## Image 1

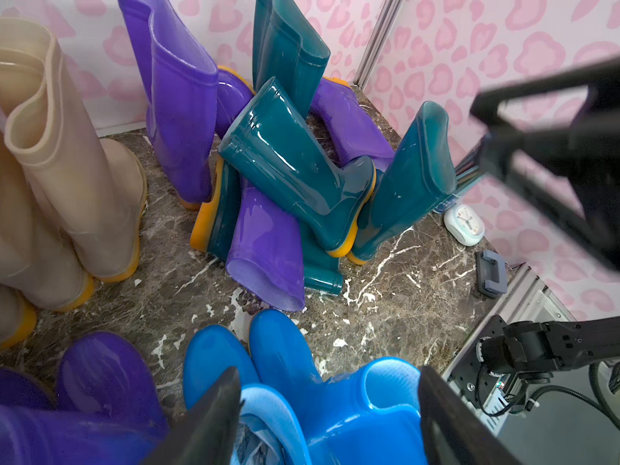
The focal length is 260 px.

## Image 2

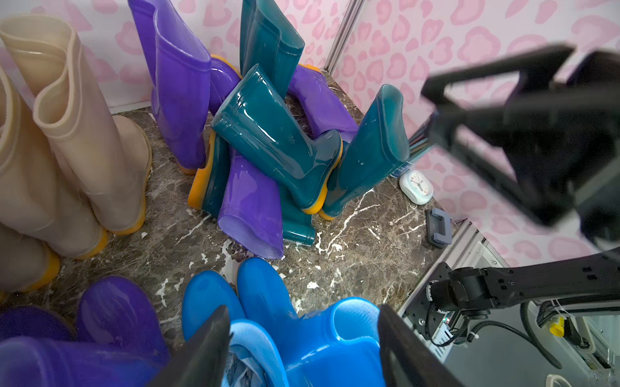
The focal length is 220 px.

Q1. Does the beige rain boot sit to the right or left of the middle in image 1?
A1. Left

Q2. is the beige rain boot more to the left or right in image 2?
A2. Left

